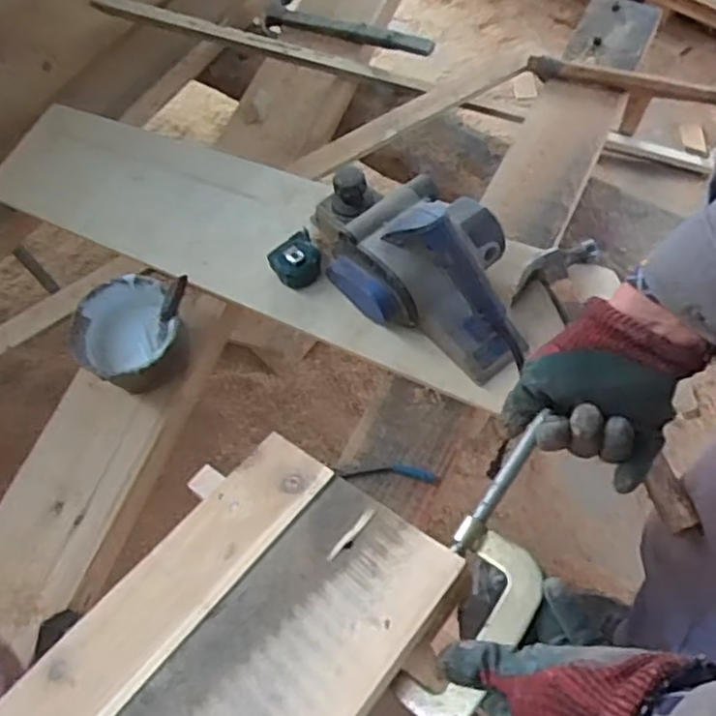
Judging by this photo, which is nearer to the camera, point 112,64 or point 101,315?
point 101,315

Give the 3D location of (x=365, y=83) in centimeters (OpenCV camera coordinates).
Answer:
(1.2, -45.6, 114.2)

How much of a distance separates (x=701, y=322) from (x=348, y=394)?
1.034 meters

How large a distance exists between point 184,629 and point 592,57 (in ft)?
3.276

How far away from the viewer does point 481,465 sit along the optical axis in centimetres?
132.7

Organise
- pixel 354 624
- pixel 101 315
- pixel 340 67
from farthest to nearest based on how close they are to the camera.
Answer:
pixel 340 67, pixel 101 315, pixel 354 624

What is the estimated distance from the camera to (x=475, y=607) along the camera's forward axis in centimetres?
45.7

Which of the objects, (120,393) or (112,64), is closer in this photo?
(120,393)

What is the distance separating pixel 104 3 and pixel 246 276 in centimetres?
44.2

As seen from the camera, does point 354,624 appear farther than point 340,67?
No

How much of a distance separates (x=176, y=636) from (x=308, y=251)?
538 mm

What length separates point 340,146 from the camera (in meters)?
1.039

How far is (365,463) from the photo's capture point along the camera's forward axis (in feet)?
2.623

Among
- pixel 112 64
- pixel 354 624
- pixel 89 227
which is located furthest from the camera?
pixel 112 64

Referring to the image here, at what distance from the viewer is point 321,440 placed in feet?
4.509

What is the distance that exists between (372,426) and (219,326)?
25.8 centimetres

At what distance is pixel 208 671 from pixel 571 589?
894 mm

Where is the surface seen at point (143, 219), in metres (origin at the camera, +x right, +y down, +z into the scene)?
(-0.302, -0.196, 0.968)

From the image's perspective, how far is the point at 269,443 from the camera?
0.561m

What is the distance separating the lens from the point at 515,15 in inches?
75.43

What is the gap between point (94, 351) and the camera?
2.915 feet

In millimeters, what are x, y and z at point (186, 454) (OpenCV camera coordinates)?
(-344, 193, 1377)

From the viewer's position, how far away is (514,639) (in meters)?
0.440
